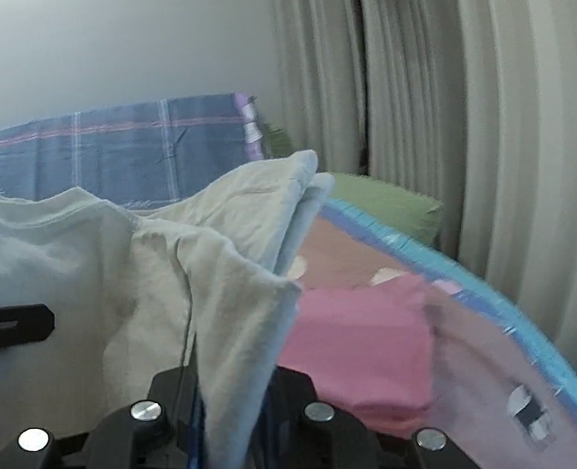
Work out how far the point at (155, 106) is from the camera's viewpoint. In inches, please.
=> 46.0 in
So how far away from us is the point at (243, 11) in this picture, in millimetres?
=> 1377 mm
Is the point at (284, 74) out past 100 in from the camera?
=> no
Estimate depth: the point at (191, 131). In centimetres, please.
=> 119.2 cm
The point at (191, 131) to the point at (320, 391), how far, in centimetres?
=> 108.3 cm
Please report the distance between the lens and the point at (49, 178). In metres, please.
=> 0.968 m
